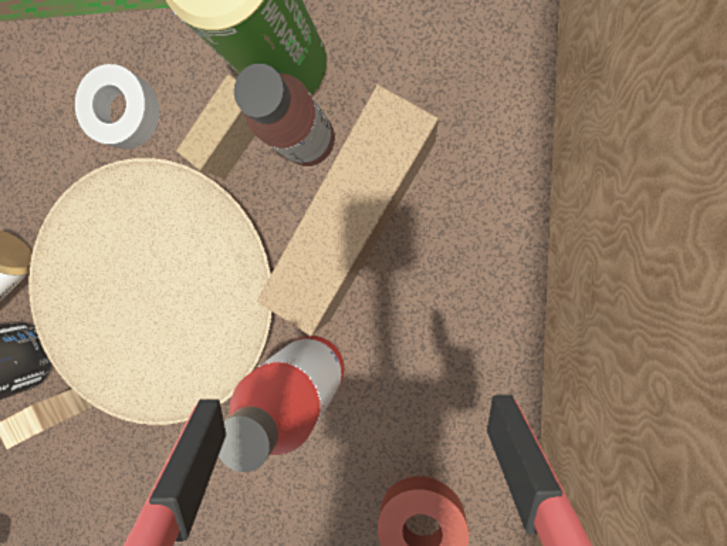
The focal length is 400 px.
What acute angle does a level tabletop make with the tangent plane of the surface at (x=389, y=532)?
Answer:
about 0°
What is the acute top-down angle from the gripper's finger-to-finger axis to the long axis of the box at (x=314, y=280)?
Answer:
about 59°
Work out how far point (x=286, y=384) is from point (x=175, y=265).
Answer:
about 18 centimetres
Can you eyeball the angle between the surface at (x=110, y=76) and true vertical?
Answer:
about 90°
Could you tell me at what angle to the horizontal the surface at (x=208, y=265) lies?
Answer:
about 0°
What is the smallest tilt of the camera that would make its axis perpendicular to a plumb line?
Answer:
about 81°
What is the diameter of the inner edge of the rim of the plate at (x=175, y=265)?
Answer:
about 22 centimetres
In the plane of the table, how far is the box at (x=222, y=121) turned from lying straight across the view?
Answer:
about 51°
